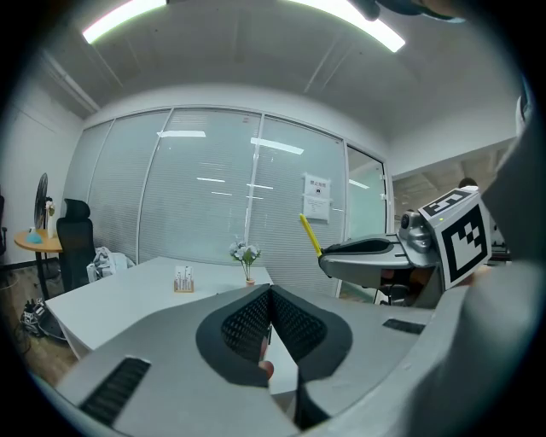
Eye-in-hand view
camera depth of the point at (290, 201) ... 4.2 feet.
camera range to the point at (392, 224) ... 5.4 feet.
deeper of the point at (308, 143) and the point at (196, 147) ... The point at (308, 143).
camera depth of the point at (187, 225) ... 3.5 feet.
